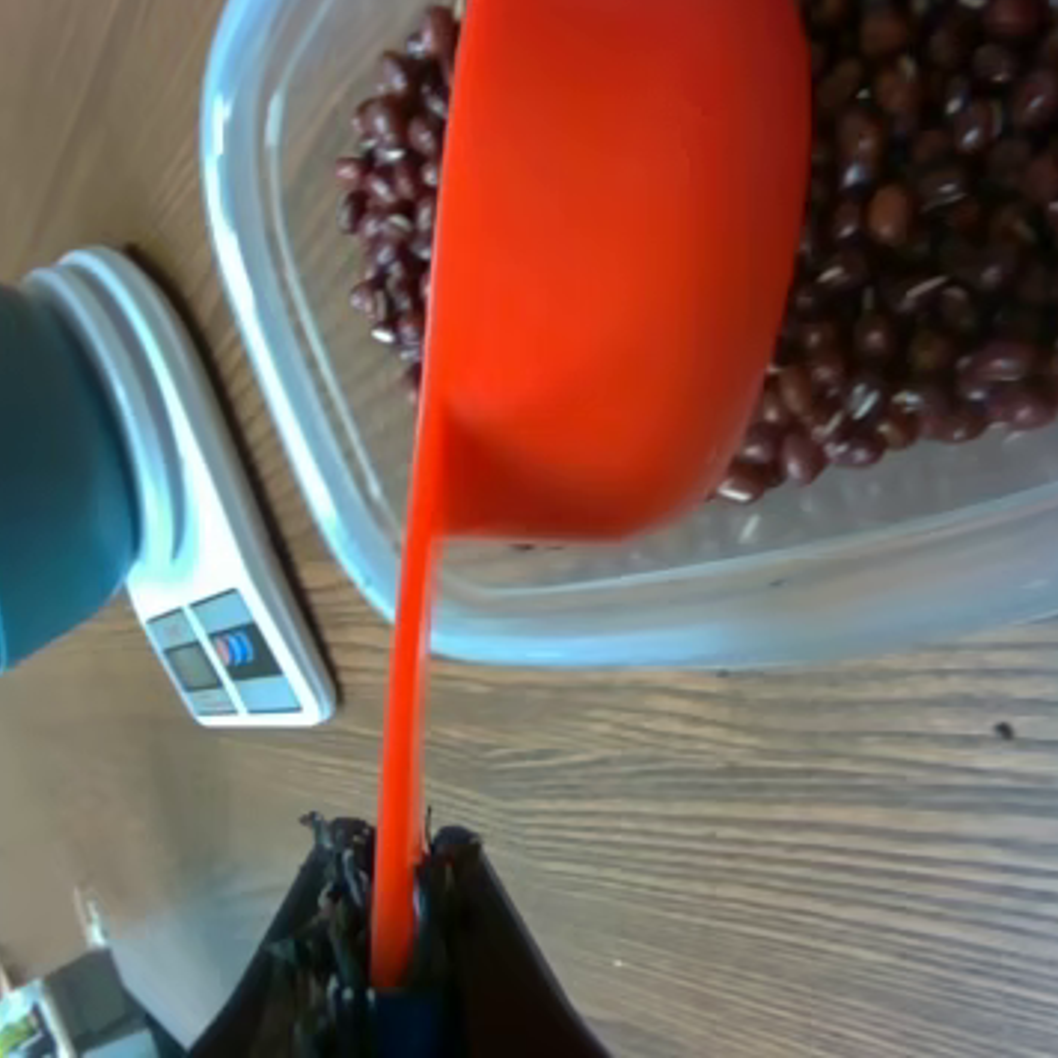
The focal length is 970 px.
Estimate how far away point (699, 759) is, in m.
0.231
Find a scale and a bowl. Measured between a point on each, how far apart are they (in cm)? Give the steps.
Scale: pixel (209, 592), depth ≈ 40.1 cm
Bowl: pixel (4, 450), depth ≈ 33.0 cm
Difference across the image ≈ 7.7 cm
Depth difference = 40.1 − 33.0 = 7.1 cm
Distance = √(difference across the image² + depth difference²) = √(7.7² + 7.1²) = 10.5 cm
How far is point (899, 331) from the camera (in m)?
0.131
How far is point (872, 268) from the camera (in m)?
0.133
